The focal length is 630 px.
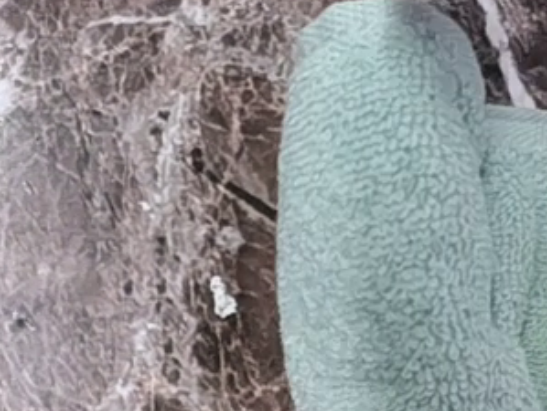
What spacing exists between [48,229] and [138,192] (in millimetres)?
19

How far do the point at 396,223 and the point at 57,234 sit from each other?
0.07 metres

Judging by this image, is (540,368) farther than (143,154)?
No

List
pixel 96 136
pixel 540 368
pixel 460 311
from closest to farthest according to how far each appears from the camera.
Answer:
pixel 460 311
pixel 540 368
pixel 96 136

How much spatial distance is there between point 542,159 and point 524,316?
3.4 cm

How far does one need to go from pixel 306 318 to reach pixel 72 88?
71mm

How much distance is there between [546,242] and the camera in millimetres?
114

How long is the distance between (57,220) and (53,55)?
0.119 ft

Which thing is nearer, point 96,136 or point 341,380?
point 341,380

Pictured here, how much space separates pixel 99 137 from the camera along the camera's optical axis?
4.92 inches

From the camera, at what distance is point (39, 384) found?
11.1cm

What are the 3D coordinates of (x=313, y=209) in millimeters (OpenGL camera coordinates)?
(6, -1, -91)

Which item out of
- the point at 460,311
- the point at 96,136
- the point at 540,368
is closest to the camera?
the point at 460,311

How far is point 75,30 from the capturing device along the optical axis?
0.13 metres

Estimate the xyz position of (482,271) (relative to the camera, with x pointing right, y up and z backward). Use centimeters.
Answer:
(3.0, -1.0, -8.7)

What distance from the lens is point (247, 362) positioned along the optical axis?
0.12 meters

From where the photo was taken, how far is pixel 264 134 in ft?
0.43

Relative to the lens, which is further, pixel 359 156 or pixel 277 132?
pixel 277 132

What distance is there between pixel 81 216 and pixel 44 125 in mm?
21

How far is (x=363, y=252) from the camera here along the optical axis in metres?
0.09

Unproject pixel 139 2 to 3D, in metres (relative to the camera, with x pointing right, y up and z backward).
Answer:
(-0.031, 0.045, -0.134)

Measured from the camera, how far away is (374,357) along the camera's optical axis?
0.09 m

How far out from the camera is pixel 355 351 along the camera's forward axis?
88mm
